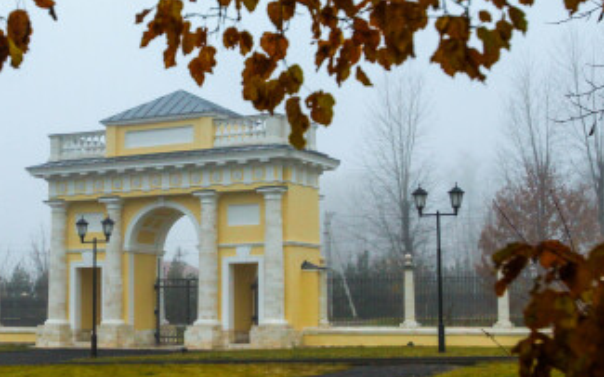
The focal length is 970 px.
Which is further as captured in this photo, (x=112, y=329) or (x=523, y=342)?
(x=112, y=329)

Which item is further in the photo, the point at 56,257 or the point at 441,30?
the point at 56,257

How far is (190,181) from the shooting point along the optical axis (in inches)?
1179

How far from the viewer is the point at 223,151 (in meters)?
29.1

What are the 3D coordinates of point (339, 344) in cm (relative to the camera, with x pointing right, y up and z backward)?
(102, -440, -2784)

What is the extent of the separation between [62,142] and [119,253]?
15.6ft

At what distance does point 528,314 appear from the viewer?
8.29 ft

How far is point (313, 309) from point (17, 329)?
11.1 metres

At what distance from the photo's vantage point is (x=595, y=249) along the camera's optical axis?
2.30m

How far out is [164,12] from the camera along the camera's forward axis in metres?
5.24

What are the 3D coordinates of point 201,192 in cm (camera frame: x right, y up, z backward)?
(-308, -12, -2960)

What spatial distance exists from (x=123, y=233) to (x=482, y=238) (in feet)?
72.4

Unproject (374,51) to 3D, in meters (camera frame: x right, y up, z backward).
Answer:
(0.39, 0.75, -5.31)

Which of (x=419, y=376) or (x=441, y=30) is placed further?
(x=419, y=376)

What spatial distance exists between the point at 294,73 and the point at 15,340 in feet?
98.5

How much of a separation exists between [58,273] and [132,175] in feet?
13.4

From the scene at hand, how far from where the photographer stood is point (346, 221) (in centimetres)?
7456

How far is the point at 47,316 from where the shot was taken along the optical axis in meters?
32.9

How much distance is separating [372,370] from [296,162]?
12.8 meters

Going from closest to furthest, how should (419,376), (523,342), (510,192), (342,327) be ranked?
(523,342)
(419,376)
(342,327)
(510,192)

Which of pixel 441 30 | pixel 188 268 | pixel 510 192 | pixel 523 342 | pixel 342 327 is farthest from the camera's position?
pixel 188 268

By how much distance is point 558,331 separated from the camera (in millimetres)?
2497

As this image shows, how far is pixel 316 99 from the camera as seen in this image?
5.05 m
